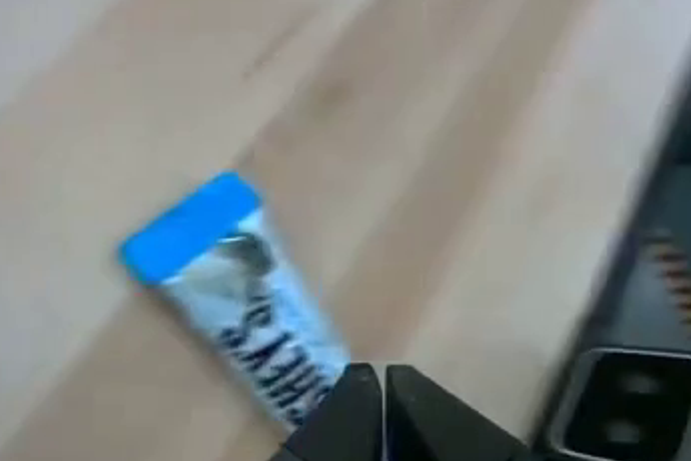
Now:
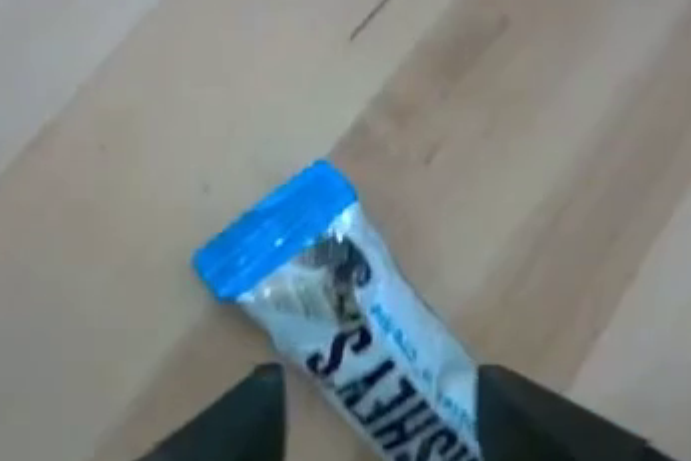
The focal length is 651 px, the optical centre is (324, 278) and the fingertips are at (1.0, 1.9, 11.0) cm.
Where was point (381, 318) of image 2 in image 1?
[279, 300]
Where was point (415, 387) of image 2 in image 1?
[306, 355]
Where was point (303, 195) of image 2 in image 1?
[216, 200]
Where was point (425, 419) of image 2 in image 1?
[312, 379]
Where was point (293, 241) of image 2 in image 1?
[210, 236]
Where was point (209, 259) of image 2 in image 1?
[138, 247]
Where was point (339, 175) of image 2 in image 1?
[245, 186]
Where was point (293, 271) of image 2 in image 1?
[211, 261]
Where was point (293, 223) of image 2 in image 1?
[209, 222]
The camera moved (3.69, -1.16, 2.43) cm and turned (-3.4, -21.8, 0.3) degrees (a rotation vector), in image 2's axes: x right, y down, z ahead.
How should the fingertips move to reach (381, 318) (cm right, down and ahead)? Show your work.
Match in image 1: (279, 300)
Lens distortion: small
Without the rotation = (279, 300) rotated by (3.4, 21.8, -0.3) degrees = (534, 261)
Shift in x = 534 - 381 = 153 px
Pixels from centre = 534 - 324 = 210 px
Depth = (focal length · move right - pixels from centre · move ahead) / shift = (651 · 3.69 - 210 · 2.43) / 153 = (2402.19 - 510.3) / 153 = 1891.89 / 153 = 12.4 cm
Right of the camera = (x - centre x) · depth / focal length = (381 - 324) · 12.4 / 651 = 1.1 cm
Down from the camera = (y - centre y) · depth / focal length = (318 - 278) · 12.4 / 651 = 0.8 cm
Offset = (right, down, depth) - fingertips = (1.1, 0.8, 12.4) - (1.0, 1.9, 11.0) = (0.1, -1.1, 1.4) cm
Between the fingers? no
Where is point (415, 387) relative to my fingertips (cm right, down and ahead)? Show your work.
Match in image 1: (306, 355)
Lens distortion: small
Without the rotation = (306, 355) rotated by (3.4, 21.8, -0.3) degrees = (564, 319)
Shift in x = 564 - 415 = 149 px
Pixels from centre = 564 - 324 = 240 px
Depth = (focal length · move right - pixels from centre · move ahead) / shift = (651 · 3.69 - 240 · 2.43) / 149 = (2402.19 - 583.2) / 149 = 1818.99 / 149 = 12.2 cm
Right of the camera = (x - centre x) · depth / focal length = (415 - 324) · 12.2 / 651 = 1.7 cm
Down from the camera = (y - centre y) · depth / focal length = (387 - 278) · 12.2 / 651 = 2.0 cm
Offset = (right, down, depth) - fingertips = (1.7, 2.0, 12.2) - (1.0, 1.9, 11.0) = (0.7, 0.1, 1.2) cm
Between the fingers? maybe
